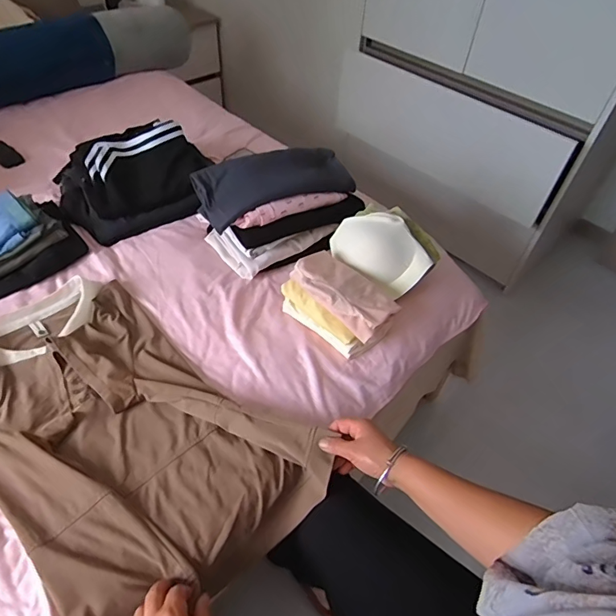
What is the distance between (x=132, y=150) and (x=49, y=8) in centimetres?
125.8

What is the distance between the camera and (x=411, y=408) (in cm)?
124.0

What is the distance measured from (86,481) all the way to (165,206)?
0.599 meters

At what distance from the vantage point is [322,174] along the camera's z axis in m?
0.917

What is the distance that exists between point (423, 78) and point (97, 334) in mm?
1220

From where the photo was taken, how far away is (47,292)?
828 mm

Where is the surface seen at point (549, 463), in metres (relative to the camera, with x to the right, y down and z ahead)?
(0.620, 0.399, 1.146)

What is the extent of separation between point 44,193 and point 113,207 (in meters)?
0.213

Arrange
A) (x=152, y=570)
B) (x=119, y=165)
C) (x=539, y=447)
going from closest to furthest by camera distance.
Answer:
(x=152, y=570), (x=119, y=165), (x=539, y=447)

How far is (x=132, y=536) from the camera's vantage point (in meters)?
0.563

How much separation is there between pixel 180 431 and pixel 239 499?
135 mm

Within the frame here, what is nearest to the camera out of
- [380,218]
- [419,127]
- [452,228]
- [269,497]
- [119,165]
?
[269,497]

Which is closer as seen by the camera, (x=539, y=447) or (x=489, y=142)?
(x=539, y=447)

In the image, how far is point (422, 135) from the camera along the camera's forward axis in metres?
1.453

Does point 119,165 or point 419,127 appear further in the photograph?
point 419,127

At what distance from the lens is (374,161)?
1659mm

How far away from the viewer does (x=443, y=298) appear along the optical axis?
0.892 m

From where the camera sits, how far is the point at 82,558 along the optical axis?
0.541m

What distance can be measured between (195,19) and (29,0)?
67.2 cm

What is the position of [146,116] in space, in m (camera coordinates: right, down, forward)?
(-0.470, -0.556, 1.297)

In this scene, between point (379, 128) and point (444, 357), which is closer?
point (444, 357)

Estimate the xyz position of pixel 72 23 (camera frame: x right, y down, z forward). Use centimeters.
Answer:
(-68.3, -82.4, 129.1)

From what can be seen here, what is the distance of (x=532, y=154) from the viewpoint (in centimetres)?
129.8
